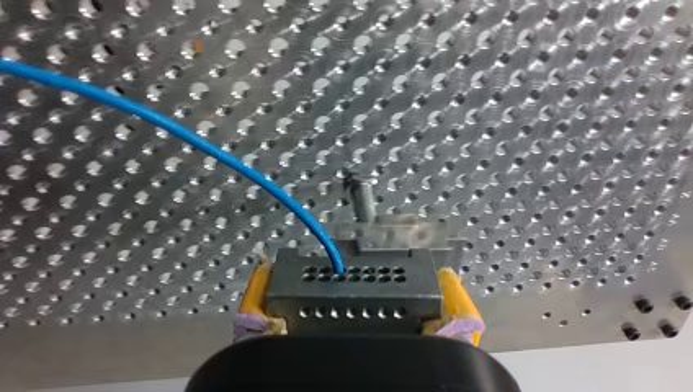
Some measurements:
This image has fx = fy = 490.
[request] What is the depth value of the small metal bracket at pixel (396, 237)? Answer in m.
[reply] 0.135 metres.
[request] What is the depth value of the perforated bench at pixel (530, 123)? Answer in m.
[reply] 0.268 metres.
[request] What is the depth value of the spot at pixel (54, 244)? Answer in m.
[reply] 0.286 metres.
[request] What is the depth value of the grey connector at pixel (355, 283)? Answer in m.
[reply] 0.119 metres.
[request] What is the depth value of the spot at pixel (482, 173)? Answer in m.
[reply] 0.285 metres.
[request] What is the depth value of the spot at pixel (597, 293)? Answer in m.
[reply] 0.352 metres.
